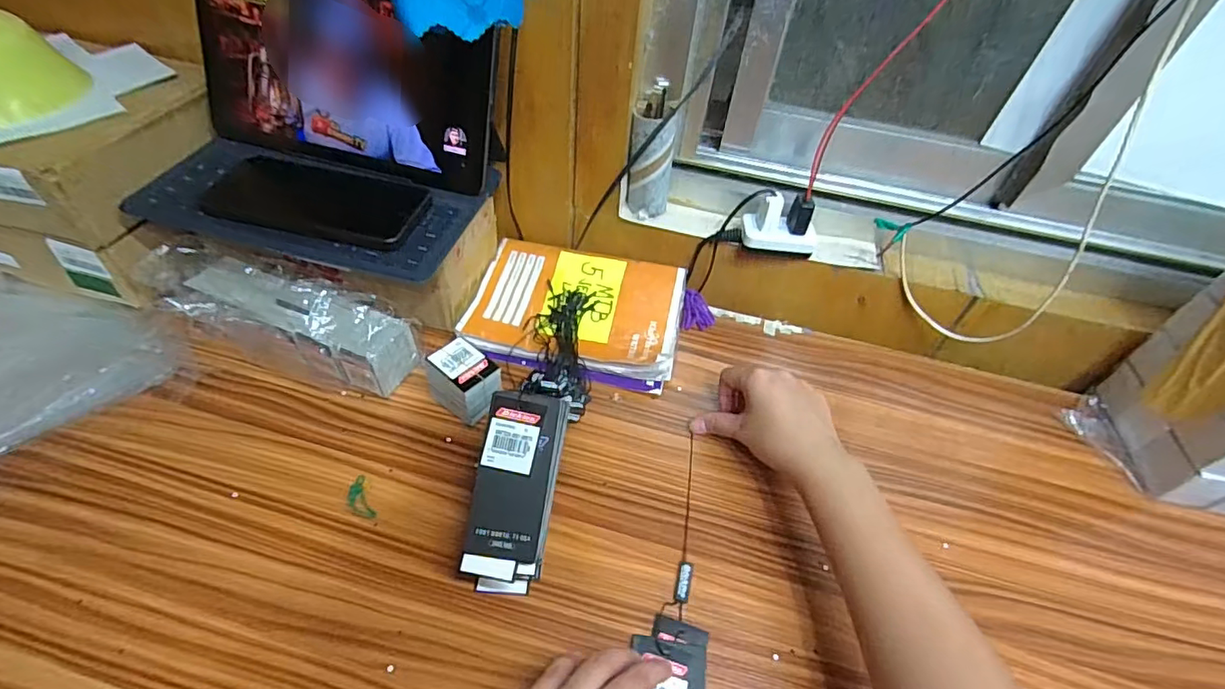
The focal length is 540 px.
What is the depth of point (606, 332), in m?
0.53
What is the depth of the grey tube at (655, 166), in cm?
53.0
